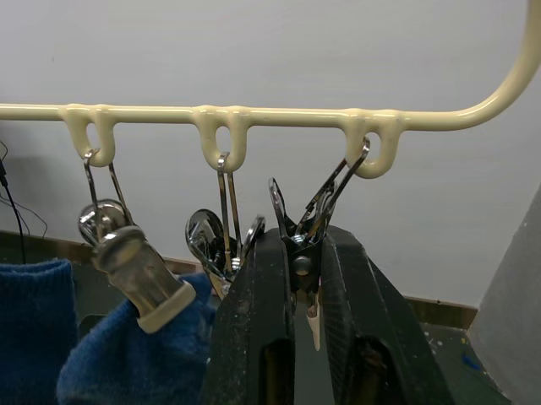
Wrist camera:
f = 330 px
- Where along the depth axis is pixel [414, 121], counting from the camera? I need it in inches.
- 3.8 inches
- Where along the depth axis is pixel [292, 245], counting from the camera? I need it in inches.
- 3.5 inches
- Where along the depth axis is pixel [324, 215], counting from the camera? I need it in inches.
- 3.6 inches
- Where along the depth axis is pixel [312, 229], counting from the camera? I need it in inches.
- 3.5 inches
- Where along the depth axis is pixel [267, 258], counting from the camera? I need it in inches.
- 3.0 inches
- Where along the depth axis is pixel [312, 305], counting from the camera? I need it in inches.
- 3.5 inches
